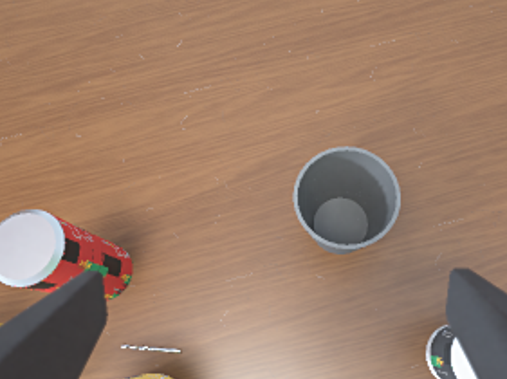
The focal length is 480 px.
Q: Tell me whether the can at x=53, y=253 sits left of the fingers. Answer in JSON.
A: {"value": true}
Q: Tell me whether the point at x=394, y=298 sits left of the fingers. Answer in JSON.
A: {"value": false}
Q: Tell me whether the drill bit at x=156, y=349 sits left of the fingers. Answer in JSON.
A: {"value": true}
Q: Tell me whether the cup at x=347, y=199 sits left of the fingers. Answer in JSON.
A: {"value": false}
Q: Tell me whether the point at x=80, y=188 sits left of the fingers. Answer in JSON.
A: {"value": true}
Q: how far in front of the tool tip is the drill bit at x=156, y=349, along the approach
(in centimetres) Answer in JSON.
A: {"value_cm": 26.0}
